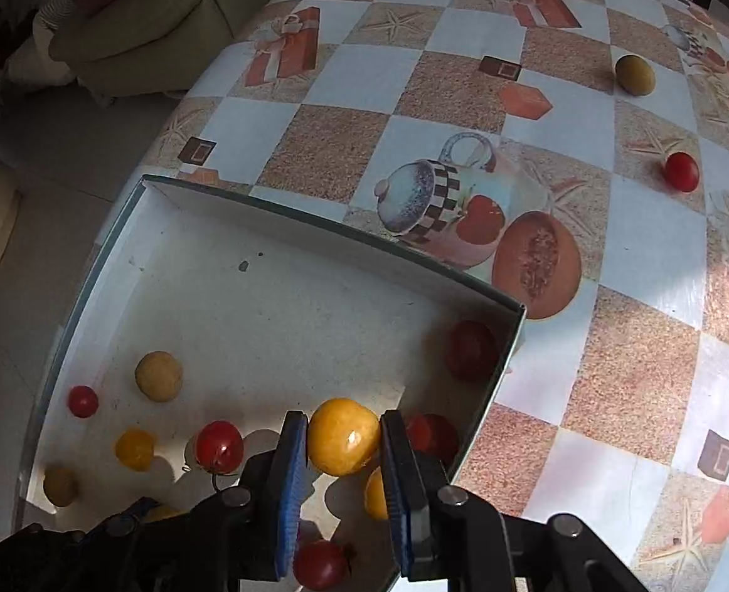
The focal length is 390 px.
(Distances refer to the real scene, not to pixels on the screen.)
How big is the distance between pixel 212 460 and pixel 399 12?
0.322 meters

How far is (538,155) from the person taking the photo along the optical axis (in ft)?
0.587

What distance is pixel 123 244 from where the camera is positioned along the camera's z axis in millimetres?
192

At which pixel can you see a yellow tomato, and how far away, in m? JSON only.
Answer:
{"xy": [343, 436], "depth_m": 0.109}

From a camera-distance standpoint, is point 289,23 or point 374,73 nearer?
point 374,73

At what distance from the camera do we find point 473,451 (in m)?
0.146

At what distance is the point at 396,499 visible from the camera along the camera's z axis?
79 millimetres

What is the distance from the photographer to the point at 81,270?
1.048 metres

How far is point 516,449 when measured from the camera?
0.141 m

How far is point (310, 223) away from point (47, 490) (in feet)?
0.752

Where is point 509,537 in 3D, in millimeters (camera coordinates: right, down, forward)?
(32, 51, 67)

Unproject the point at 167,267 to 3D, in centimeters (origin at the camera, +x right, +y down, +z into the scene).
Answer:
(-11.5, -1.8, 20.6)

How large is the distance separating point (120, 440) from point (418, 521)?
16.4cm

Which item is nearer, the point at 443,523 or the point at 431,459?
the point at 443,523

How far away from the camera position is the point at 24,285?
1.144 m

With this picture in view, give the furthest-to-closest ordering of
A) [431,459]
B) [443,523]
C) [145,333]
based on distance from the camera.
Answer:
[145,333]
[431,459]
[443,523]

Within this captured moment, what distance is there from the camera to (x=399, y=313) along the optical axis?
0.168 meters

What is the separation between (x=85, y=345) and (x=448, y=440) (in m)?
0.206
